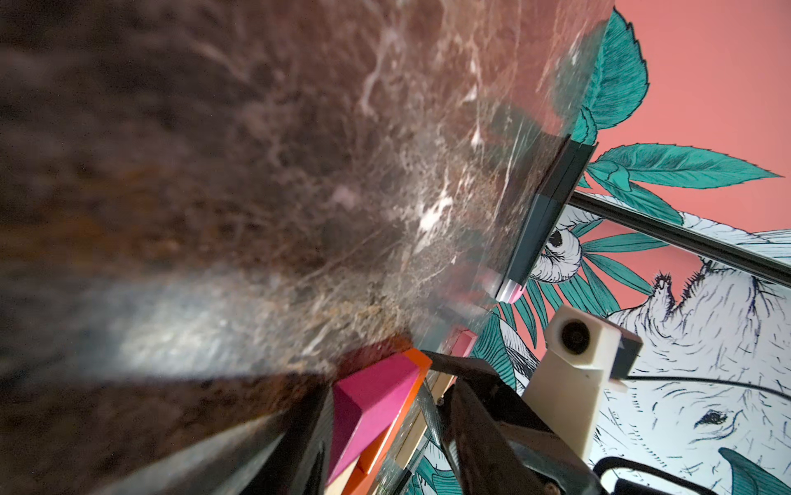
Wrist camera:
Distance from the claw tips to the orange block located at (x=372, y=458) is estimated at 8.3 centimetres.
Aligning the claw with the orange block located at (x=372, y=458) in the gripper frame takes 0.9 centimetres left and 7.9 centimetres down.
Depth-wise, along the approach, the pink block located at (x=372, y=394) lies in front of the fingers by 0.7 centimetres.
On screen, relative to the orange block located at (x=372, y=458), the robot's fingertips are higher.
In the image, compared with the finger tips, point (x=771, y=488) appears lower.
